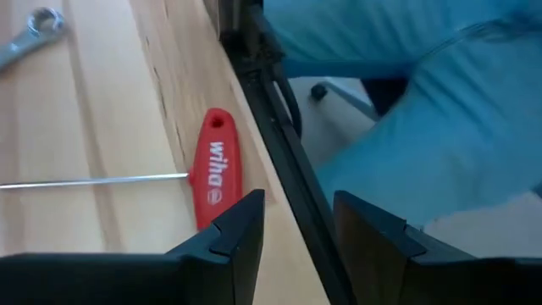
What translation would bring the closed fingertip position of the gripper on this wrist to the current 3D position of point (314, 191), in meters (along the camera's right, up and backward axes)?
(0.012, -0.001, -0.041)

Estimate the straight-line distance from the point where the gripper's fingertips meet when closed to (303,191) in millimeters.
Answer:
43

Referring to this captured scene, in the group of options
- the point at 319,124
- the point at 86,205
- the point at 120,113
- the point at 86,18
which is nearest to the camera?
the point at 86,205

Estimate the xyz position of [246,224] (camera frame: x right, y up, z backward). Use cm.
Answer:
(-0.7, -1.9, -7.4)

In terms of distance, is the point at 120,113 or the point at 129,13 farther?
the point at 129,13

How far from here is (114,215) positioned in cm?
14.1

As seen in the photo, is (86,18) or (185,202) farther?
(86,18)

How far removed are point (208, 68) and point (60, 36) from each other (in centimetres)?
9.9

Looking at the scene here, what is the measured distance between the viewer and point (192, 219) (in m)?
0.144

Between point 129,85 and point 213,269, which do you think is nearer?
point 213,269

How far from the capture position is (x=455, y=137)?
26.5 centimetres

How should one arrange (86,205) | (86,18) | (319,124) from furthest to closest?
(319,124)
(86,18)
(86,205)

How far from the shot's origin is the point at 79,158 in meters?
0.151

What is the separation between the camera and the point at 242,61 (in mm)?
175

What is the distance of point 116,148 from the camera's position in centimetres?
15.4

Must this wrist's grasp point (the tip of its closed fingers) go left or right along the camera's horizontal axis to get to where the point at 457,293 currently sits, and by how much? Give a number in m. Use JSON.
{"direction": "right", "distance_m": 0.019}

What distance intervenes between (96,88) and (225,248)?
15.6 centimetres

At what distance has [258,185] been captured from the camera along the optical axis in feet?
0.501

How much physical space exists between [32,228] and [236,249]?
13.4 centimetres

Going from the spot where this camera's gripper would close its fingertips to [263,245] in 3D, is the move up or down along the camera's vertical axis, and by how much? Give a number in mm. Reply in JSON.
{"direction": "down", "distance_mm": 27}

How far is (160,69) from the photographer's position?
175 mm

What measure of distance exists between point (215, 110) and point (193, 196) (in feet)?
0.164

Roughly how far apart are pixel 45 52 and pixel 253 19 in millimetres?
137

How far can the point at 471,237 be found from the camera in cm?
65.0

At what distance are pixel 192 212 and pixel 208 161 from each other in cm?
3.0

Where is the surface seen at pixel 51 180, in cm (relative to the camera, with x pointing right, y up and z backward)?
(-11.9, -1.4, -14.5)

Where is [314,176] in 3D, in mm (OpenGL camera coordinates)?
(23, -12, -156)
